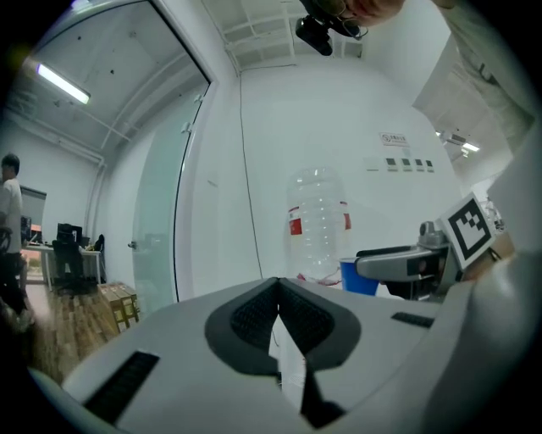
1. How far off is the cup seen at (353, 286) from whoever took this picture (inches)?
approx. 6.1 inches
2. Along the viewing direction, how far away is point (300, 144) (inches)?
approx. 29.5 inches
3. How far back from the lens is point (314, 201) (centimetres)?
approx. 42.2 centimetres
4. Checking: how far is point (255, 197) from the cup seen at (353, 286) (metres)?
approx. 0.665 metres
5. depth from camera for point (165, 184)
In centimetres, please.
approx. 58.5 centimetres
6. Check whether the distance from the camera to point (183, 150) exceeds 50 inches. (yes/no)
no
